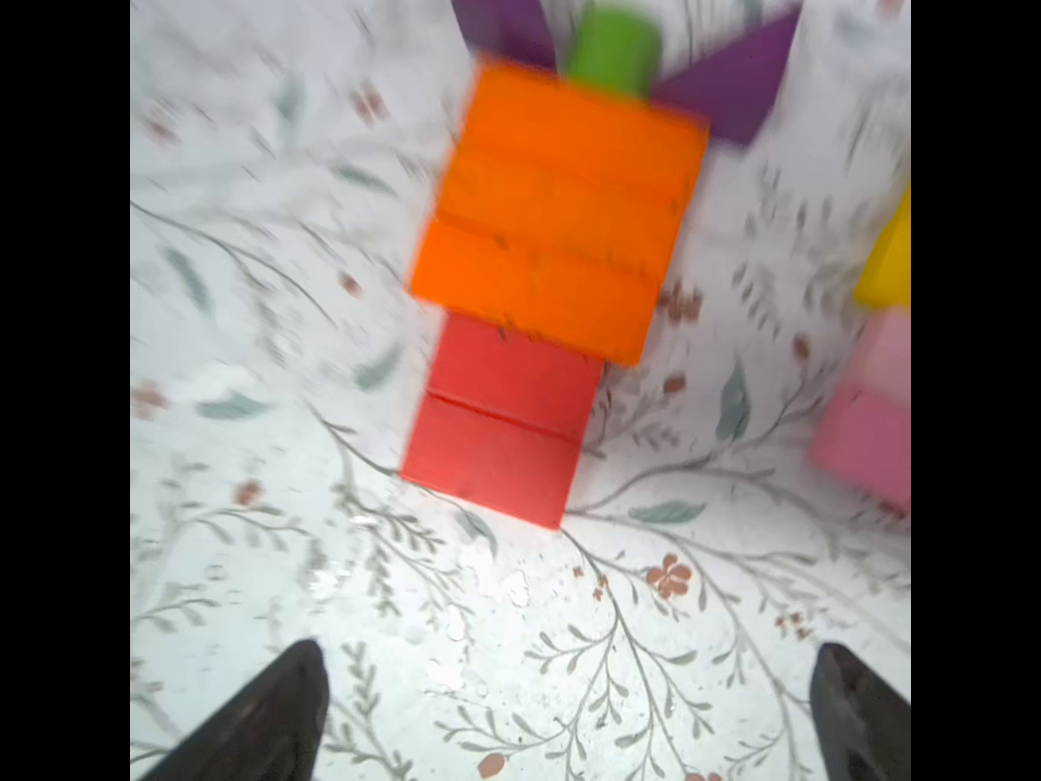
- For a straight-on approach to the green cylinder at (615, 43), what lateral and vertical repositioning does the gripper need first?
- Right: 0.6 in, up: 4.1 in.
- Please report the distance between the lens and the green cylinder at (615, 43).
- 7.5 in.
